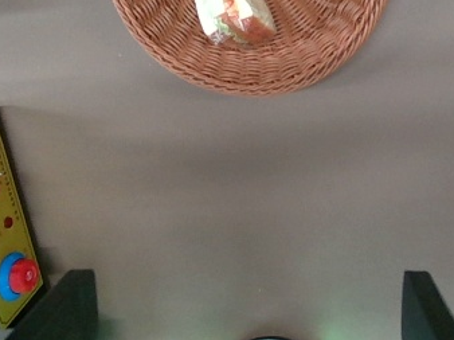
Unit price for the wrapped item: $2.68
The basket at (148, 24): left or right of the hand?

left

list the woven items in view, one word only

basket

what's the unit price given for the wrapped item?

$2.68 each

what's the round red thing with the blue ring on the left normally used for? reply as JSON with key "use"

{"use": "pressing to trigger or stop something"}

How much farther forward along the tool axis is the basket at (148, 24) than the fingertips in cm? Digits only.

40.8

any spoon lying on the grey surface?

No, no spoon there

